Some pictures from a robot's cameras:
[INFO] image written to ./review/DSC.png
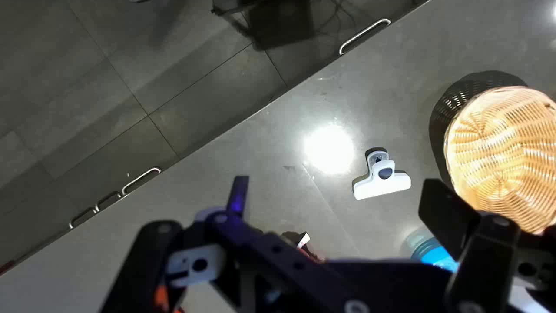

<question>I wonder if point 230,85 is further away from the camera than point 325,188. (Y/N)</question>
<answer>Y.</answer>
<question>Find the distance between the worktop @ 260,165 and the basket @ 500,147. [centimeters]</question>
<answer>37.2 centimeters.</answer>
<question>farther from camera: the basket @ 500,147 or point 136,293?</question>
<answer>The basket @ 500,147.</answer>
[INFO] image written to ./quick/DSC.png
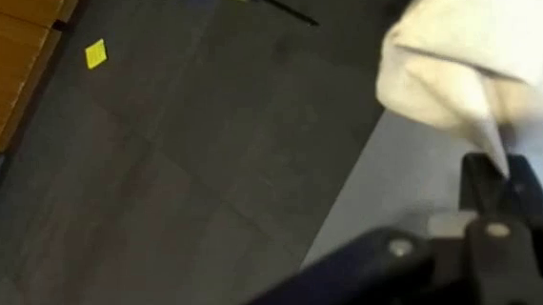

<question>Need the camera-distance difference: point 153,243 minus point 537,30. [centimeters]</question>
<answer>182.4 centimeters.</answer>
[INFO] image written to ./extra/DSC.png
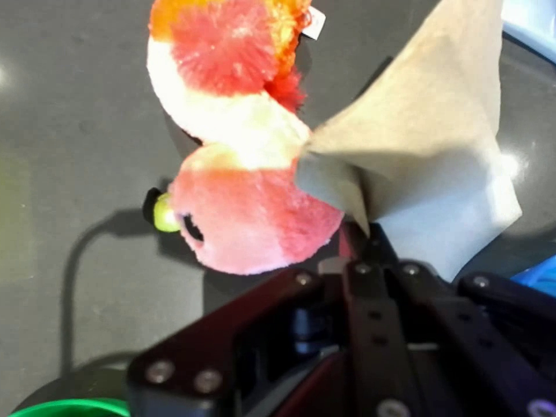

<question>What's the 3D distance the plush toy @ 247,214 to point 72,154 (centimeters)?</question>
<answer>13.6 centimeters.</answer>
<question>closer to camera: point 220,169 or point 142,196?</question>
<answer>Point 220,169.</answer>
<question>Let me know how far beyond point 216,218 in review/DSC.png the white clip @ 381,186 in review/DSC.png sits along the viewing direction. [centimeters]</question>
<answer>38.4 centimeters.</answer>
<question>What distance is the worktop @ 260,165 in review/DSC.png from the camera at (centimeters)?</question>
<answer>52.0 centimeters.</answer>
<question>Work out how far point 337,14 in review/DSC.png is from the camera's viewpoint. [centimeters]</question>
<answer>128.3 centimeters.</answer>
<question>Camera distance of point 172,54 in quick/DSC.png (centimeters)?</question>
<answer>202.1 centimeters.</answer>
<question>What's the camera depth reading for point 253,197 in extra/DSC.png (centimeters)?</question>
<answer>19.5 centimeters.</answer>
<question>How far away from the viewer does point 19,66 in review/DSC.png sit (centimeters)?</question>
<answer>140.8 centimeters.</answer>
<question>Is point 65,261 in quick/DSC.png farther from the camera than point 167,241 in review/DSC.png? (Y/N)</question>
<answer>Y.</answer>
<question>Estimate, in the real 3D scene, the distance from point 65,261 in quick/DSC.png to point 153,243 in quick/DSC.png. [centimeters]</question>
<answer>36.7 centimeters.</answer>
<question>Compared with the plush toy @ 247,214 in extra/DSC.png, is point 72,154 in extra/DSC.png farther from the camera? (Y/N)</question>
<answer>Y.</answer>
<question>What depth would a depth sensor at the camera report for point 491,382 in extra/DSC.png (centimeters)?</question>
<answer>7.5 centimeters.</answer>
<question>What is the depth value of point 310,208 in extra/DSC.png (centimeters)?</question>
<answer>19.7 centimeters.</answer>
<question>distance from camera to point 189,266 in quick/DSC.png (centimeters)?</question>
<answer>186.7 centimeters.</answer>
